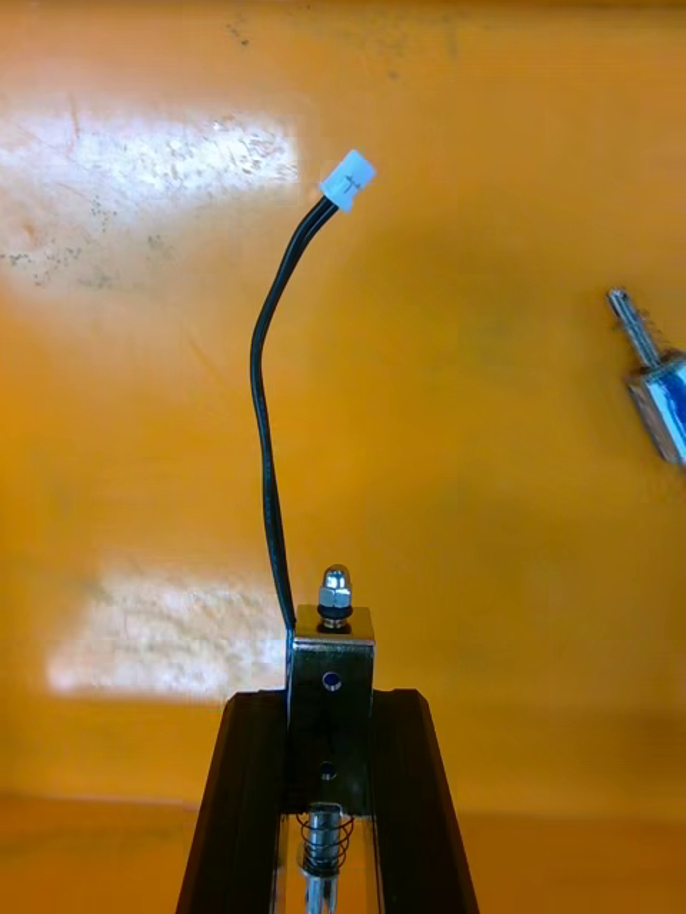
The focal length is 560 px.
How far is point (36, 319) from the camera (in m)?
0.162
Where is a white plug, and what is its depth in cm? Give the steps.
Pixel: (348, 180)
Opposite edges: (331, 201), (366, 161)
Apparent size = √((366 - 331)² + (201 - 161)²) = 53 px
Physical size ≈ 1.3 cm
Depth = focal length · physical size / apparent size = 560 · 1.3 / 53 = 13.7 cm
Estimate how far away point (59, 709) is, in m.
0.207
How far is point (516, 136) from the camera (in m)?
0.145
